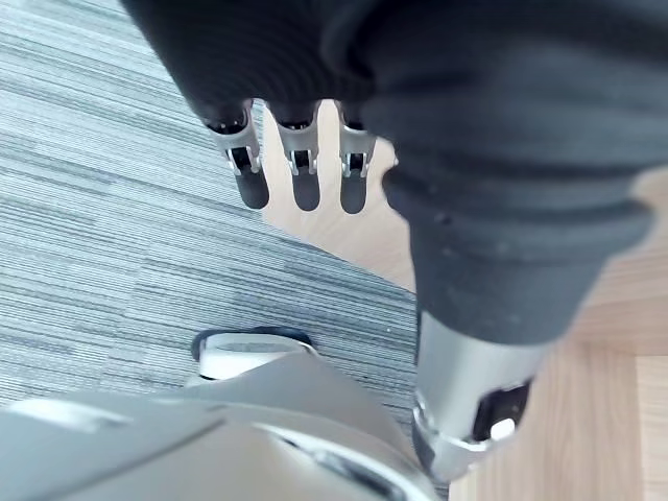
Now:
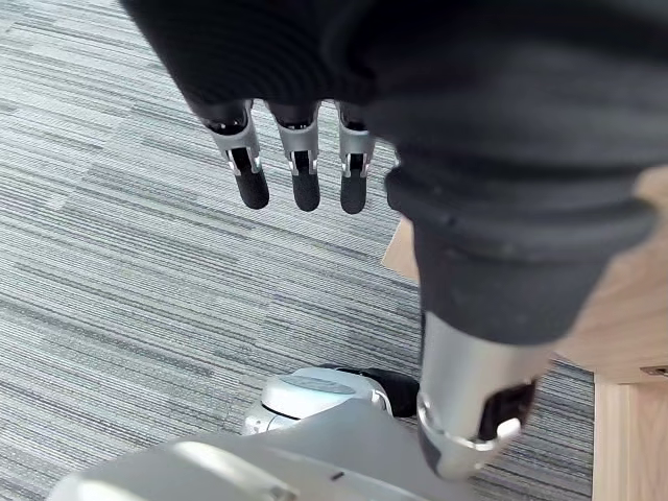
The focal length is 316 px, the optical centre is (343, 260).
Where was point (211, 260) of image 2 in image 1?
[60, 222]
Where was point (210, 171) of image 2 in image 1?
[51, 112]
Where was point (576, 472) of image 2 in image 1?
hidden
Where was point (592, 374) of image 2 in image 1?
hidden
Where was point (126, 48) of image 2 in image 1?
out of view
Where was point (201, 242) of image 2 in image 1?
[46, 201]
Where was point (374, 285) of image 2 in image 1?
[260, 244]
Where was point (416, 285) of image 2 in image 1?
[305, 241]
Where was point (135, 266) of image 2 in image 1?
out of view
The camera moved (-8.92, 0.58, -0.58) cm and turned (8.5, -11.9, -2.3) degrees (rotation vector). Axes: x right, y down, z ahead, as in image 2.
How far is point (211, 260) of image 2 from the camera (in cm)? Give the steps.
Same point in image 1: (60, 222)
Lens distortion: small
Corrected for the turn = (60, 222) rotated by (-8.5, 11.9, 2.3) degrees = (163, 263)
Disparity in x = 163 - 211 = -48 px
Pixels from centre = 163 - 343 = -180 px
Depth = (focal length * move right - pixels from centre * move ahead) / disparity = (316 * (-8.92) - (-180) * (-0.58)) / (-48) = (-2818.72 - 104.4) / (-48) = -2923.12 / (-48) = 60.9 cm
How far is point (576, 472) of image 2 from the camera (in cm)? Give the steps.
Same point in image 1: hidden, so can't triangulate
Depth by eye ~ 51.4 cm
